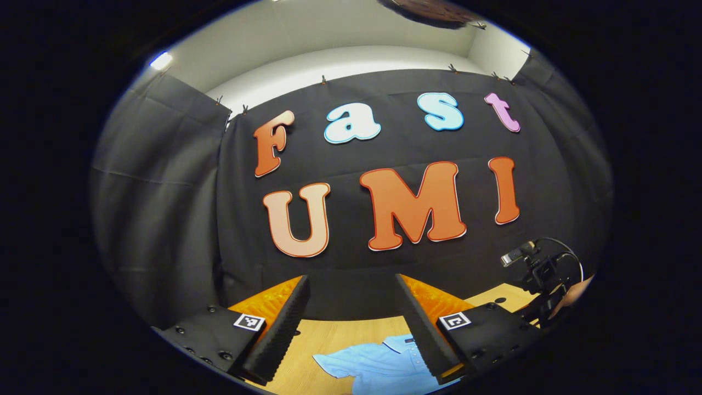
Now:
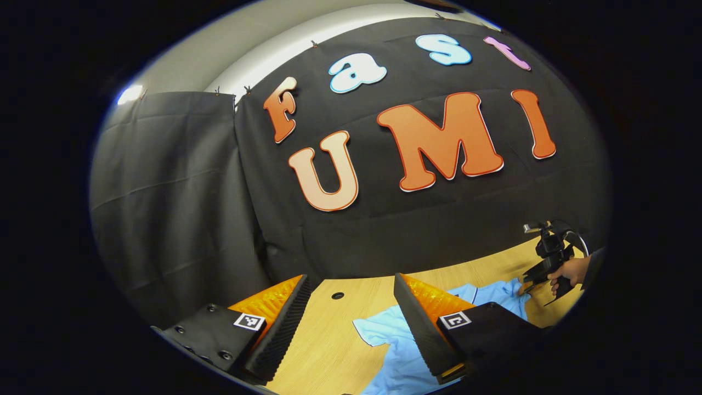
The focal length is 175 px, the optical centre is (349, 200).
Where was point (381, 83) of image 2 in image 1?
[373, 141]
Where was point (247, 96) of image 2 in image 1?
[241, 116]
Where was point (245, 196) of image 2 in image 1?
[212, 221]
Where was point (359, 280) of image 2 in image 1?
[316, 322]
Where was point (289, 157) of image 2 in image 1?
[265, 195]
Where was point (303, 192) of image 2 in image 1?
[271, 233]
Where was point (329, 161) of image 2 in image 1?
[304, 209]
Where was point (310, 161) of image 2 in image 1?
[285, 205]
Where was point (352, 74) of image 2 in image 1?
[348, 126]
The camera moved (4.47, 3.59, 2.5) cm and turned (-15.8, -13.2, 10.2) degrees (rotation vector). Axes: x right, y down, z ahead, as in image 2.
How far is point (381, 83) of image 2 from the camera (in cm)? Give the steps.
Same point in image 1: (373, 141)
Lens distortion: too large to triangulate
Depth by eye: about 45.1 cm
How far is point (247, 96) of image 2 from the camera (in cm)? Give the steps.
Same point in image 1: (241, 116)
Lens distortion: too large to triangulate
Depth by eye: about 80.6 cm
